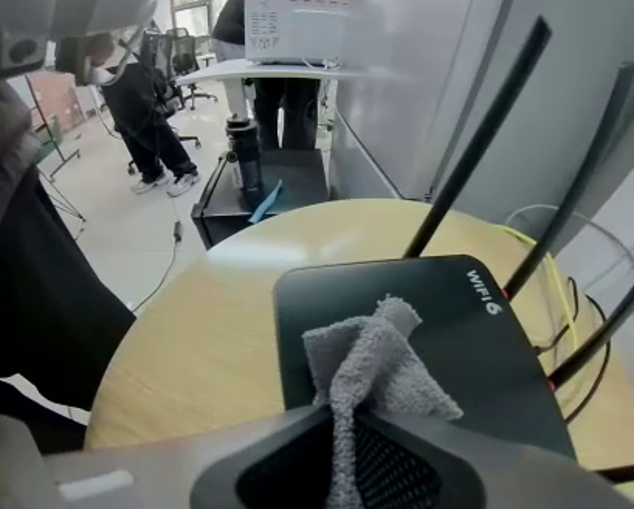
Looking through the camera, the router at (462, 353) is about 4.7 in away.
From the viewpoint of this photo, the tabletop at (191, 335) is 6.6 in away.
Between the point at (163, 202) and the cloth at (369, 365), the lens is nearest to the cloth at (369, 365).
The range from the camera to the point at (358, 351) is 3.9 in.
